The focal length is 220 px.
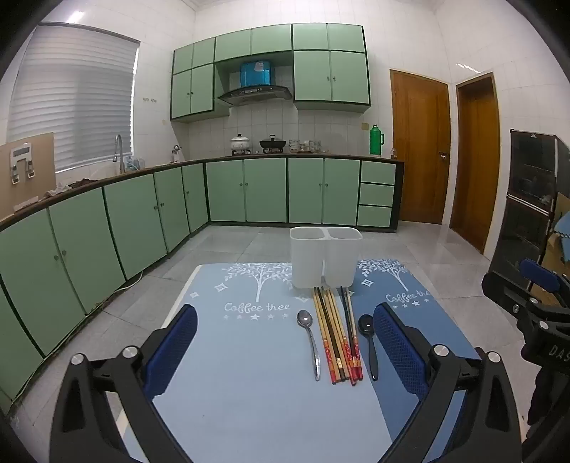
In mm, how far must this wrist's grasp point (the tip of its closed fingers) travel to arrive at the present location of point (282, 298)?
331

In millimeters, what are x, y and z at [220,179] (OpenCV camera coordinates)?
(-712, -695, 2267)

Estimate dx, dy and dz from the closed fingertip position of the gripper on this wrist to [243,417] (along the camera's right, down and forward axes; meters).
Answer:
(-0.053, 0.190, 0.078)

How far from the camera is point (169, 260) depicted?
5.465ft

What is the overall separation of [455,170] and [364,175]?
1.49m

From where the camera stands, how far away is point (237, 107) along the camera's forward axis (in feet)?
7.86

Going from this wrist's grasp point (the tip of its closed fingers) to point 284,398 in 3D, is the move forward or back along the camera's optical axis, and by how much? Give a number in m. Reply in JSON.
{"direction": "forward", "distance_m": 0.110}

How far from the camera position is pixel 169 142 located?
224.8 cm

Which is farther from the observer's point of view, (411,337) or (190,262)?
(190,262)

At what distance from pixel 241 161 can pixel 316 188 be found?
0.84 meters

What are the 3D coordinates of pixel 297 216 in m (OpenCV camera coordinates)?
(0.134, -0.280, 2.304)

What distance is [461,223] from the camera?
86.98 inches

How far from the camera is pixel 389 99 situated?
2.05 metres

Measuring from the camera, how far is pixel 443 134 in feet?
6.75

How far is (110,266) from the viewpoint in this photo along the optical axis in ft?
3.60

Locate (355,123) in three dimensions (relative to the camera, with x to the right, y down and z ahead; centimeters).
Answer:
(85.2, -143.8, 227.1)

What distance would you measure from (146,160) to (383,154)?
275.7 cm

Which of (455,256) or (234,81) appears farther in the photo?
(234,81)

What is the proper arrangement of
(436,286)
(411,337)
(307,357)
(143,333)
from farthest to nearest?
1. (436,286)
2. (143,333)
3. (307,357)
4. (411,337)

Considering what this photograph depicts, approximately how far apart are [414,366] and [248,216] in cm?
240.3

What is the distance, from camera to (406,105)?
2032mm

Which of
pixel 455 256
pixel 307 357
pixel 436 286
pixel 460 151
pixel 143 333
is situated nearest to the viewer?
pixel 307 357

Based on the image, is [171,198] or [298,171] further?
[298,171]

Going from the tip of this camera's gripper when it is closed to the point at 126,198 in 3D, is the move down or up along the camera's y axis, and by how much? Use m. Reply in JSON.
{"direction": "up", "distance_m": 0.337}

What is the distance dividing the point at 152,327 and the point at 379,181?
2.24 metres

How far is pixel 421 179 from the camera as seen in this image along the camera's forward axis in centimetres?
237.3

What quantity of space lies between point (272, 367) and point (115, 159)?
1834mm
